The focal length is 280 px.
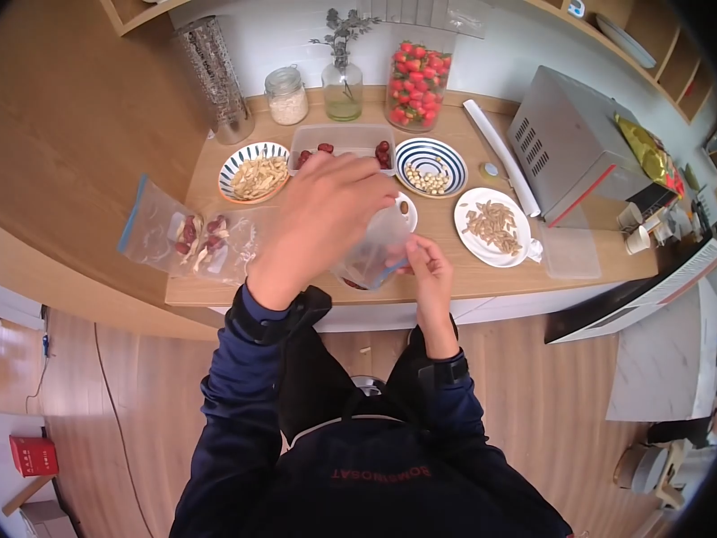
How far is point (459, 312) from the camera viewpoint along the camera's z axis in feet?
2.866

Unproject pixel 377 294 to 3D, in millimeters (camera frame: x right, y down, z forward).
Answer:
(34, 45, 490)

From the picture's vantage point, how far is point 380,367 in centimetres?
121.0

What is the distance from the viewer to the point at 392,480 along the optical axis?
26.1 centimetres

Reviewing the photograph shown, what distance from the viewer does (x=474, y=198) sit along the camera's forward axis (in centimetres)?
56.5

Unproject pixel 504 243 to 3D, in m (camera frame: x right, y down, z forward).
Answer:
(0.312, -0.054, 0.525)

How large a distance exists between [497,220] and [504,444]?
4.049 ft

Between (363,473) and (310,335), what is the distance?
1.854 ft

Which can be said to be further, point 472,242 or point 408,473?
point 472,242

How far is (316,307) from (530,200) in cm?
56.5

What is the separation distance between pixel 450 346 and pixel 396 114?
1.841 feet

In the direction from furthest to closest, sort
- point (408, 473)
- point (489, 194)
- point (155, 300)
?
point (489, 194)
point (155, 300)
point (408, 473)

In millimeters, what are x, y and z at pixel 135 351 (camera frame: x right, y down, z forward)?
(-1192, 454, 1072)

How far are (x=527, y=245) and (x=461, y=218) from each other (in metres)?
0.166

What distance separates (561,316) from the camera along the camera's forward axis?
1.211 meters

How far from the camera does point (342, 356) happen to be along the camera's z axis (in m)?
1.242

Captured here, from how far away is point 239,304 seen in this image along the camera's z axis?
0.250m

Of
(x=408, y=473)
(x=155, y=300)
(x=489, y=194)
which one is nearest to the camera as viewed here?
(x=408, y=473)

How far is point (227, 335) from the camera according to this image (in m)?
0.258

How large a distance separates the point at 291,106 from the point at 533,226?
0.656m

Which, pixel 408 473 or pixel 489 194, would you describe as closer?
pixel 408 473

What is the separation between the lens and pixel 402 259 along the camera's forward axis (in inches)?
15.96
